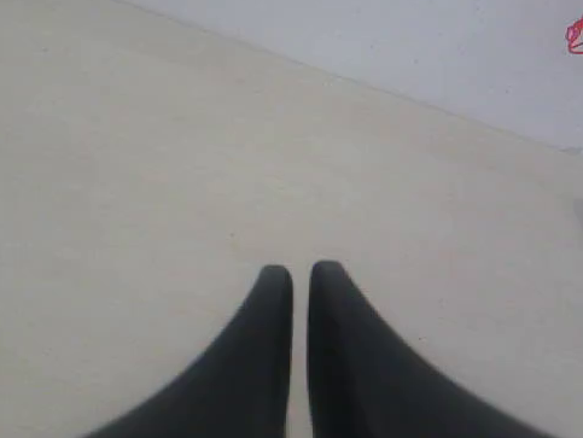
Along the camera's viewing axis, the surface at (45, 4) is 61 centimeters out.
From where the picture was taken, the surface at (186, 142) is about 48 centimeters away.
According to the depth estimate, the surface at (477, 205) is 55 centimeters from the camera.
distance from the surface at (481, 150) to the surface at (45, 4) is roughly 49 centimeters
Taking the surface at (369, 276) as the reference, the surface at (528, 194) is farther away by 18 centimeters.
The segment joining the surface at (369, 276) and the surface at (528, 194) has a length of 26 centimeters.
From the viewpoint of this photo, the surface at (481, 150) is 65 centimeters away.
